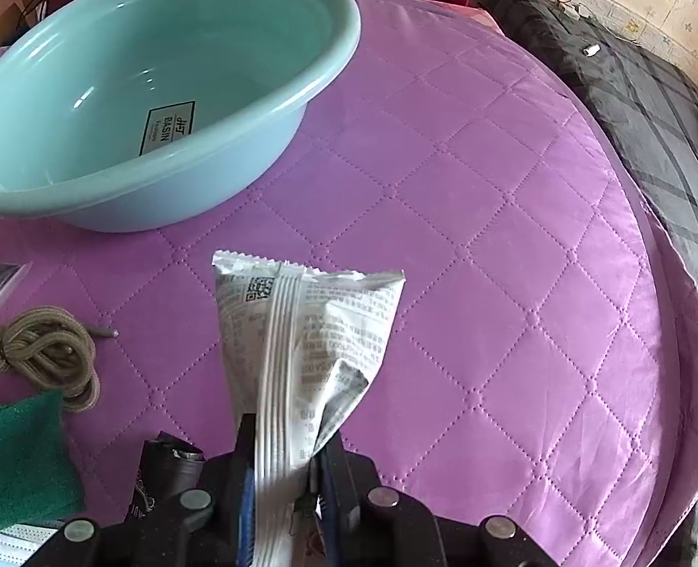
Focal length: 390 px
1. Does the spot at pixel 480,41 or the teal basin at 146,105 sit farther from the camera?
spot at pixel 480,41
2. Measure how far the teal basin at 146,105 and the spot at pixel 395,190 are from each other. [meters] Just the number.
0.211
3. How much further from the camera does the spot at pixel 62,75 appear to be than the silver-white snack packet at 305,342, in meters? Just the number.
0.114
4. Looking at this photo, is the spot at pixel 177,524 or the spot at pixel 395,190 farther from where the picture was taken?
spot at pixel 395,190
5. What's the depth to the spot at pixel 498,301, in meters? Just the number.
0.212
